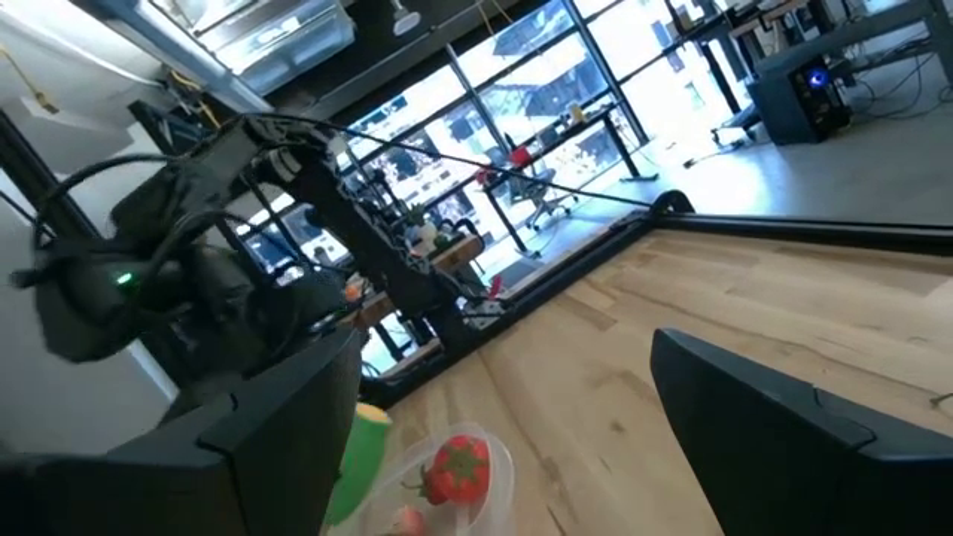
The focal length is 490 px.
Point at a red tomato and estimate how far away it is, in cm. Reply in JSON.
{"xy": [457, 475], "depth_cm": 40.4}
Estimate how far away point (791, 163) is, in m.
2.864
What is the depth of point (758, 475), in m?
0.075
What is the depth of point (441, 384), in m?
0.707
